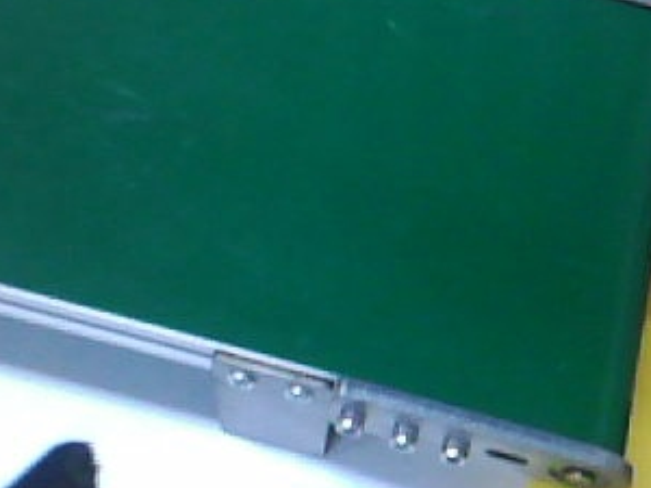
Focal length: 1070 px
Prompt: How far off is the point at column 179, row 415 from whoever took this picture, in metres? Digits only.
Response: 0.348

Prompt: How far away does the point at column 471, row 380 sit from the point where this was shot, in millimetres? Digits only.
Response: 280

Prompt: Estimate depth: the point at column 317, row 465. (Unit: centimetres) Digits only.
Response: 34.2

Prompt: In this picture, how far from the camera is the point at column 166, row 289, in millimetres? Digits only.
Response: 289

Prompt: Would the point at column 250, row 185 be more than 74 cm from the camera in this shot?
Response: no

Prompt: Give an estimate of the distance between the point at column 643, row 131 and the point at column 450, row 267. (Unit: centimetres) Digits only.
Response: 7.6

